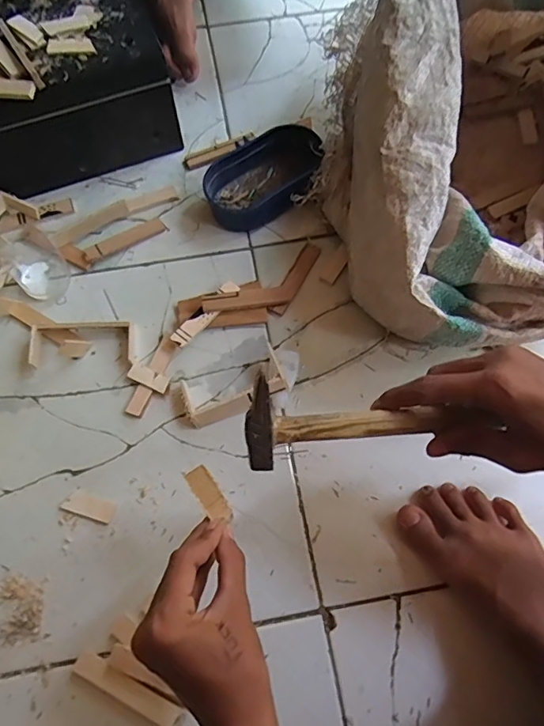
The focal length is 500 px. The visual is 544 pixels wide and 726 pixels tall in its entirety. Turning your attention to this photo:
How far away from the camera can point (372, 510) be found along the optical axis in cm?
49.2

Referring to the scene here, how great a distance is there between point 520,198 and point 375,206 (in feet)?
0.818

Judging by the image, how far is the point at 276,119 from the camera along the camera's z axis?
2.215 feet

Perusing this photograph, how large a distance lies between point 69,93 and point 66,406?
331 millimetres

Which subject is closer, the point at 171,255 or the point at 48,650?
the point at 48,650

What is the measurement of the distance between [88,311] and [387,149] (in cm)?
36.1

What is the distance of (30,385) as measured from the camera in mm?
535

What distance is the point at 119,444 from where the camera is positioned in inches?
20.23

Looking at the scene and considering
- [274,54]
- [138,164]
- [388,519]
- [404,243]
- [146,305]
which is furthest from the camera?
[274,54]

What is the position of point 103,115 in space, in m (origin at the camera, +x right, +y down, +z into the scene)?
(-0.201, -0.294, 0.597)

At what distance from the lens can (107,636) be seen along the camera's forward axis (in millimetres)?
447

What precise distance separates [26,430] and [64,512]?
96 millimetres

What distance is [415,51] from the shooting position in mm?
490

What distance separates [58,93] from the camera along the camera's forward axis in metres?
0.529

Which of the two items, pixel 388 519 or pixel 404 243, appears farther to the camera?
pixel 388 519

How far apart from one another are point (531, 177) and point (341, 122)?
0.245 meters

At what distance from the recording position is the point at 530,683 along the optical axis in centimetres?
40.5

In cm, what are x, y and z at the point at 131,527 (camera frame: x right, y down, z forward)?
(-13.5, 15.9, 48.3)

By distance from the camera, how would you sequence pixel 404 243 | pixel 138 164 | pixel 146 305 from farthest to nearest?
pixel 138 164 > pixel 146 305 > pixel 404 243

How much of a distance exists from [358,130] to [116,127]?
295mm

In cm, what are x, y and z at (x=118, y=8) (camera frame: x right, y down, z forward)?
(-17.1, -39.5, 55.8)

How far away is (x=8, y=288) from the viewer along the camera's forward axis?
568 mm

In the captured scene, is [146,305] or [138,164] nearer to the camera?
[146,305]
